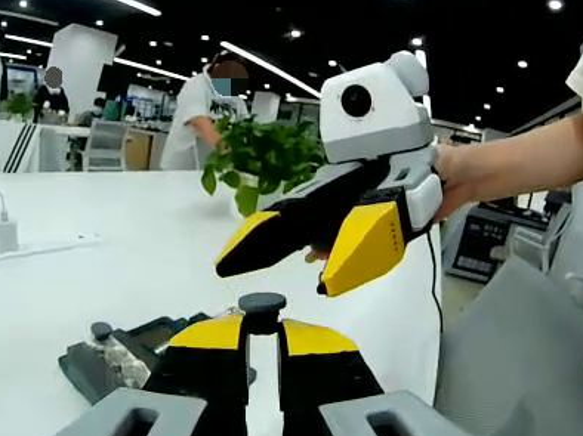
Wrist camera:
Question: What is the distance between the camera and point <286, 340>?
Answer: approx. 10.0 cm

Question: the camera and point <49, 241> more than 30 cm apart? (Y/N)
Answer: Y

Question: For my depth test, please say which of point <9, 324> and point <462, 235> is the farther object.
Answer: point <462, 235>

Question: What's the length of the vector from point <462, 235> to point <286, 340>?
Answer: approx. 290.7 cm

